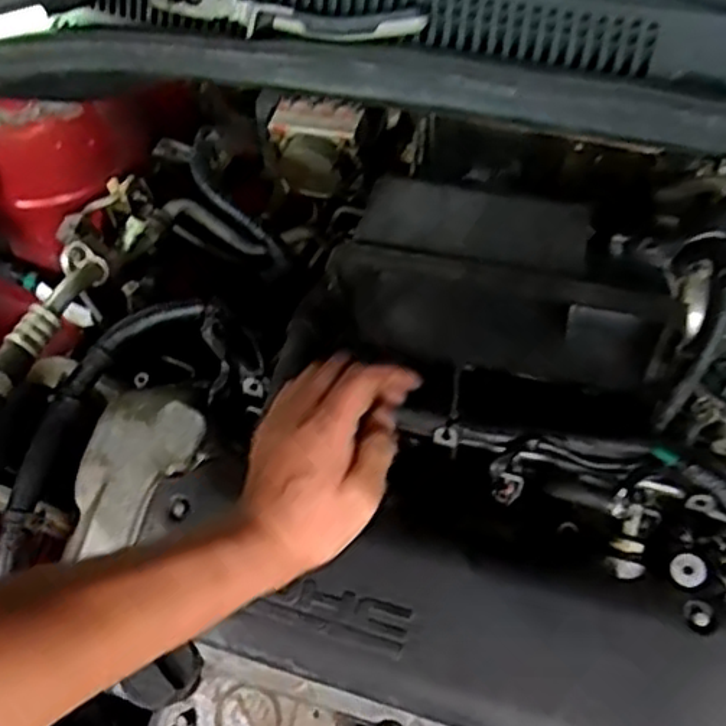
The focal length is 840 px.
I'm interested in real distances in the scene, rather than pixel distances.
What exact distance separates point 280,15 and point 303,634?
400 millimetres

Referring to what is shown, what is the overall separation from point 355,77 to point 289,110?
285 mm

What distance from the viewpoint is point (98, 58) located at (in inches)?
23.14

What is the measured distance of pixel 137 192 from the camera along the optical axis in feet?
2.42

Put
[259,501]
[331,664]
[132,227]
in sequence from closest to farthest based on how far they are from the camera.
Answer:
[259,501] → [331,664] → [132,227]

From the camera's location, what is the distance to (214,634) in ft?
1.81

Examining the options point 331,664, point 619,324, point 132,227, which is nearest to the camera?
point 331,664

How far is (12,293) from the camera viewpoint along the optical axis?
2.467ft

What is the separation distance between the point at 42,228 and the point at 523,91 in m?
0.46

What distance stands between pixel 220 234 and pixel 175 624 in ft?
1.56

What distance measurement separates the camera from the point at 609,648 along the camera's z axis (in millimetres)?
506

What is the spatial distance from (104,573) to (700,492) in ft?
1.22

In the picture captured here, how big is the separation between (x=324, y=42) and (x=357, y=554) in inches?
12.94

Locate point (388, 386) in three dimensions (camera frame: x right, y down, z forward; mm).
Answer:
(15, 14, 498)

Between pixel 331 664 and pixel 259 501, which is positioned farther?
pixel 331 664

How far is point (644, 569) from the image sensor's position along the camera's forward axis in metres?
0.53

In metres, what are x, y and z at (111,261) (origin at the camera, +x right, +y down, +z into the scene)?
(-0.209, -0.084, 0.693)

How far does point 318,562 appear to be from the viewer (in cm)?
48.3

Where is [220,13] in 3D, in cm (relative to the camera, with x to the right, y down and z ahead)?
(-9.6, -23.5, 55.7)

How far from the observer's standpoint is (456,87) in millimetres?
525

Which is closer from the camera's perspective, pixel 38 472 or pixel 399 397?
pixel 399 397

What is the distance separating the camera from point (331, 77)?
20.87 inches

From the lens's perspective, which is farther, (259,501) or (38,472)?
(38,472)
